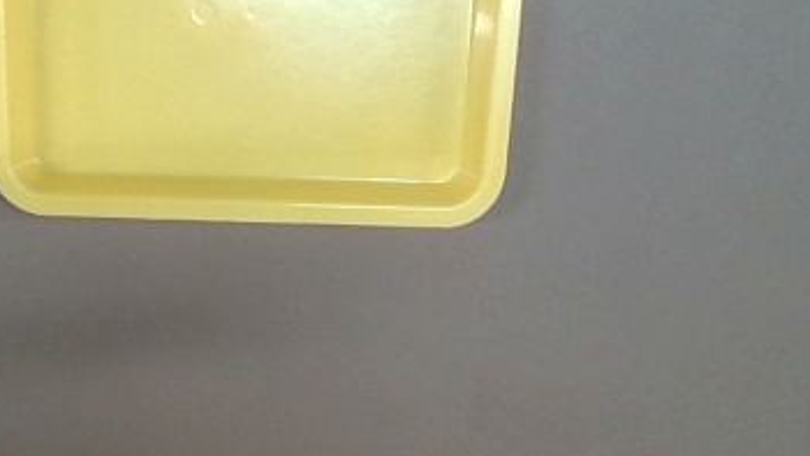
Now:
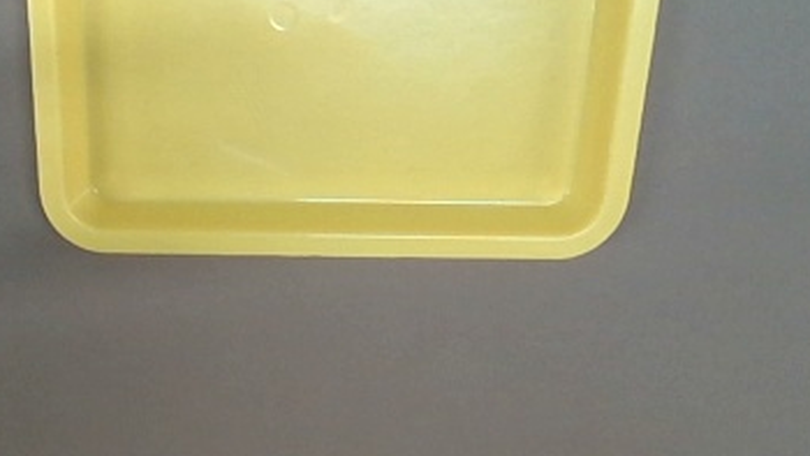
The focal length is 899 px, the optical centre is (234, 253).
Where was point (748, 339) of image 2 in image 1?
[625, 310]
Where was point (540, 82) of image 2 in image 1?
[427, 72]
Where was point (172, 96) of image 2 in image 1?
[107, 80]
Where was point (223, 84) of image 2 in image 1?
[151, 70]
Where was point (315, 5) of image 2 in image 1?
[231, 2]
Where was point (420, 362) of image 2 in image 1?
[328, 326]
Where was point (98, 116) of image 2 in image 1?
[43, 97]
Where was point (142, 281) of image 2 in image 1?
[79, 246]
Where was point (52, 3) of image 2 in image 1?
out of view
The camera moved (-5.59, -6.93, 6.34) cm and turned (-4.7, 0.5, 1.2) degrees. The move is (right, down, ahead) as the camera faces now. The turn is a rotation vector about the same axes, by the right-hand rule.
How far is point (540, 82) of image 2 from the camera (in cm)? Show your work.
In image 1: (427, 72)
Lens distortion: small
With the camera's turn undone = (427, 72) rotated by (4.7, -0.5, -1.2) degrees = (418, -10)
Parallax in x = 418 − 540 = -122 px
Pixels from centre = 418 − 234 = 184 px
Depth = (focal length × move right − pixels from centre × move ahead) ÷ parallax = (899 × (-5.59) − 184 × 6.34) ÷ (-122) = (-5025.41 − 1166.56) ÷ (-122) = -6191.97 ÷ (-122) = 50.8 cm
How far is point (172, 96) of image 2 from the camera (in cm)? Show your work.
In image 1: (107, 80)
Lens distortion: small
With the camera's turn undone = (107, 80) rotated by (4.7, -0.5, -1.2) degrees = (92, 5)
Parallax in y = 5 − 96 = -91 px
Pixels from centre = 5 − 253 = -248 px
Depth = (focal length × move down − pixels from centre × move ahead) ÷ parallax = (899 × (-6.93) − (-248) × 6.34) ÷ (-91) = (-6230.07 − (-1572.32)) ÷ (-91) = -4657.75 ÷ (-91) = 51.2 cm
